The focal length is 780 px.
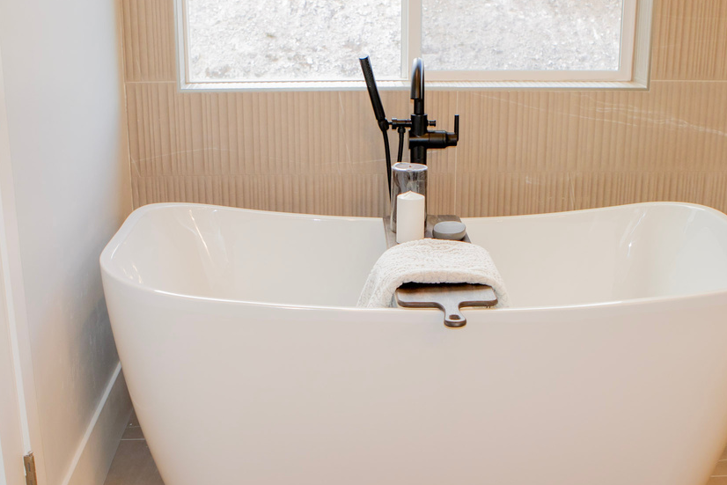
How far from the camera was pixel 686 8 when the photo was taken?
2.49 m

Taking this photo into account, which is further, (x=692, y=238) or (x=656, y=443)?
(x=692, y=238)

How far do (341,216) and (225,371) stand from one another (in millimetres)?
870

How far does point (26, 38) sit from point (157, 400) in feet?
2.78

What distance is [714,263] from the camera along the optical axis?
7.21 feet

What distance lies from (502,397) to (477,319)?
0.68 ft

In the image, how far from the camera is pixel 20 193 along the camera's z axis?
163cm

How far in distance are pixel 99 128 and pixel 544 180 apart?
4.67 feet

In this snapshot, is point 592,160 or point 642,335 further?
point 592,160

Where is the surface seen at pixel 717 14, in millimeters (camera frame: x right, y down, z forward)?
(1151, -741, 2493)

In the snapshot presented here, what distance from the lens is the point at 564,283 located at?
8.15 feet

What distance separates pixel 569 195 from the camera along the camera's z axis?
8.67ft

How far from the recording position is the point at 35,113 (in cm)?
173

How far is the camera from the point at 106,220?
2292 mm

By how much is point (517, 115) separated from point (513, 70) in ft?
0.61

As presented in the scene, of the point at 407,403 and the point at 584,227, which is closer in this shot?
the point at 407,403

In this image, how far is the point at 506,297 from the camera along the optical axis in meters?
1.82

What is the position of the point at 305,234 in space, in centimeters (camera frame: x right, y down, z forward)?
(-18, -2, 247)

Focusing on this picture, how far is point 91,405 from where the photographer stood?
213 centimetres

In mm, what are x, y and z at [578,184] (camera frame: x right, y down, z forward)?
(735, -198, 2633)

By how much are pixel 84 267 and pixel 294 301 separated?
0.67m
